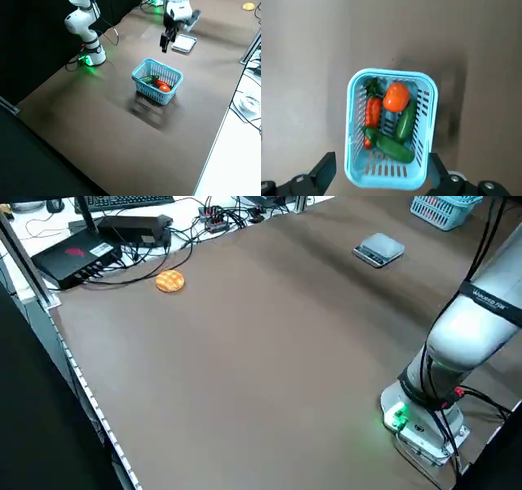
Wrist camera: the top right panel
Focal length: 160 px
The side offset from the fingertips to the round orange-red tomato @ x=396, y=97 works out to 0.02 m right.
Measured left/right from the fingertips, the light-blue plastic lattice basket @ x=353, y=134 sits 0.08 m left.
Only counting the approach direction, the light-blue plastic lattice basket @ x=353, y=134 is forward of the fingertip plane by 0.21 m.
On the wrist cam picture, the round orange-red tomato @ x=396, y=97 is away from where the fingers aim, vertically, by 0.03 m up.
